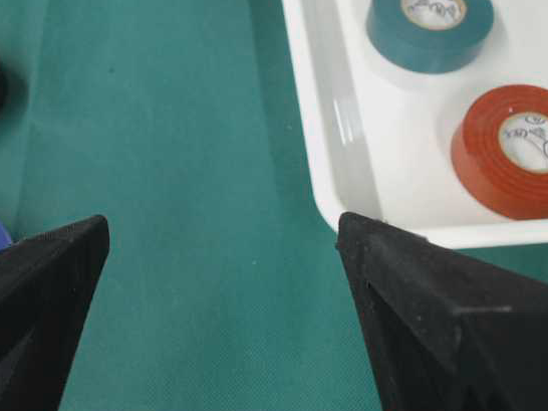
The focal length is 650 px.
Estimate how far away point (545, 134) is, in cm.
34.2
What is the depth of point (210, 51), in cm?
38.2
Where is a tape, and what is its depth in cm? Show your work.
Position in the image: (431, 16)
Edge pixels: (371, 4), (488, 33)
Apparent size = √((488 − 371)² + (33 − 4)²) = 121 px
Real size ≈ 6.7 cm
Distance from the camera = focal length × real size ÷ apparent size = 650 × 6.7 ÷ 121 = 36.0 cm
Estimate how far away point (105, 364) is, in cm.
29.4
